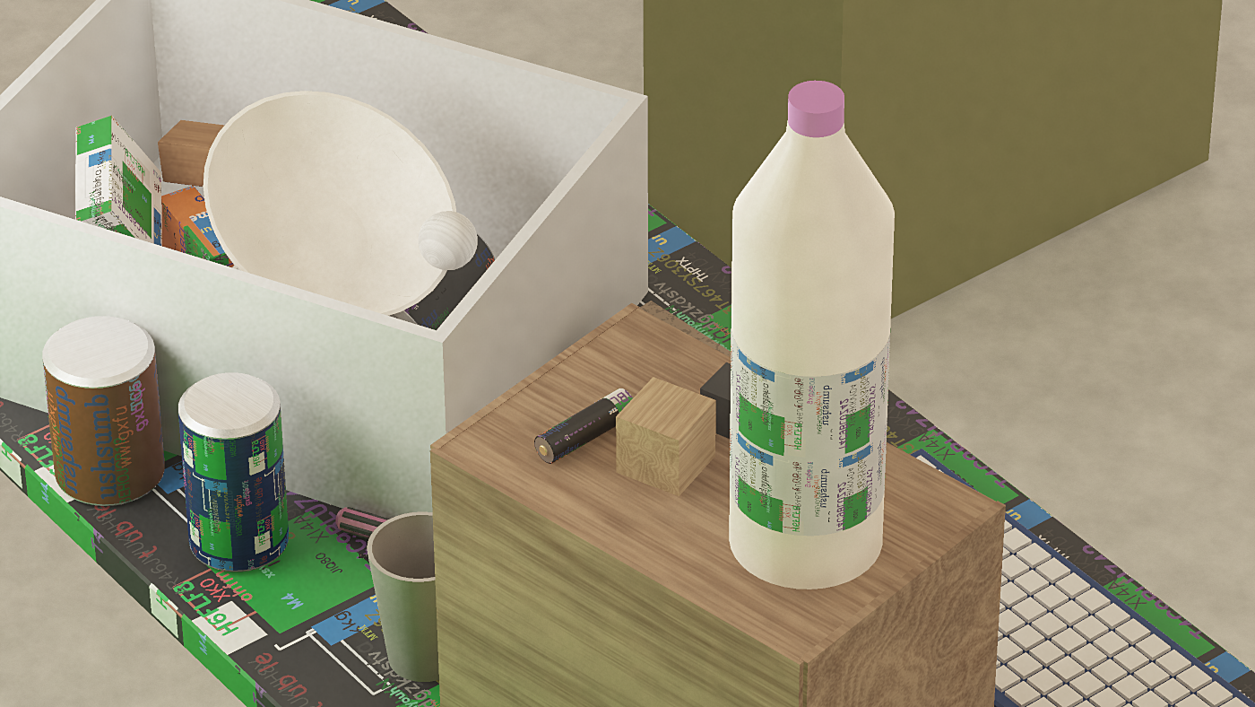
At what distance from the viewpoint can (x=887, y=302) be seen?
2.63 m

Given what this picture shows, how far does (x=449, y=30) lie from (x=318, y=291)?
2.03 meters

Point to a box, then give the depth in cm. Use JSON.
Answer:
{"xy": [116, 182], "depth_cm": 329.4}

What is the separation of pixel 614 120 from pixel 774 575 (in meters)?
0.62

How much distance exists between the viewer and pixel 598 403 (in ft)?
9.26

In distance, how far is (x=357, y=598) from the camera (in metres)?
3.14

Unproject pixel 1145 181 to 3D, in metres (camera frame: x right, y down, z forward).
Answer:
(0.537, -0.178, 4.990)

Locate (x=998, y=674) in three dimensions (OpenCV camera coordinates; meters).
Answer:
(0.236, 0.204, 3.059)

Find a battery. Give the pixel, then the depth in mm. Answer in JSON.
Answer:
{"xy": [581, 427], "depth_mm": 2808}

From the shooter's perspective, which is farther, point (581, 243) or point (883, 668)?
point (581, 243)

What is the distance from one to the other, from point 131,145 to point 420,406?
34.9 cm

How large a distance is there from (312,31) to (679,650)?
0.79 meters

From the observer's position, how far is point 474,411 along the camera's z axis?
10.376 ft

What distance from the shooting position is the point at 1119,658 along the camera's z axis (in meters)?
3.07

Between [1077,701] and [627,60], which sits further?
[627,60]

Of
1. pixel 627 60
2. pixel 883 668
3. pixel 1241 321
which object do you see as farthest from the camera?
pixel 627 60

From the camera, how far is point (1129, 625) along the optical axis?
10.153 feet

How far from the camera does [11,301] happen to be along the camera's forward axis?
10.648 feet

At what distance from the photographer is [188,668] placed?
4442 mm
